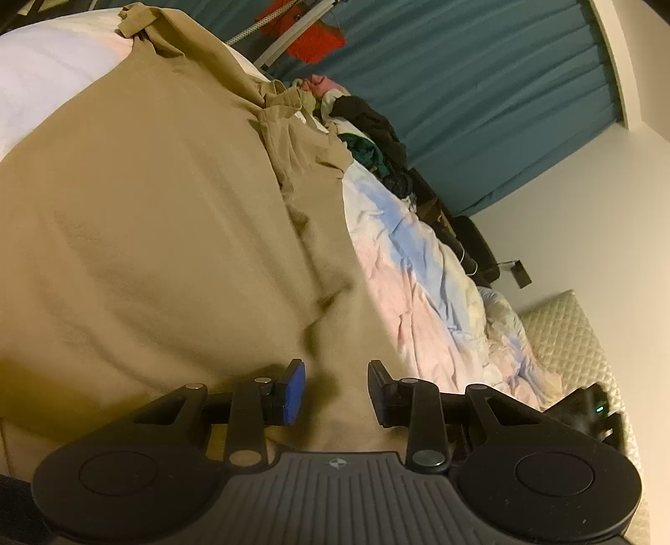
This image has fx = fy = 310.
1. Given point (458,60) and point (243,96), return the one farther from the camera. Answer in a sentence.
Measured from the camera, the farther of point (458,60) and point (243,96) is point (458,60).
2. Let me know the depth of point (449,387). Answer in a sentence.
Along the camera's viewing axis, point (449,387) is 0.50 m out.
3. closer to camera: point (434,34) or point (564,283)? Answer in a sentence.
In this photo, of point (434,34) and point (564,283), the one closer to the camera is point (434,34).
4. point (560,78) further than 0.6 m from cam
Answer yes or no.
yes
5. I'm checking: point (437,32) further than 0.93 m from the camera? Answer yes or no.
yes
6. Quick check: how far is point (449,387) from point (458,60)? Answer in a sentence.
The vector from point (449,387) to point (458,60) has a length of 1.79 m.
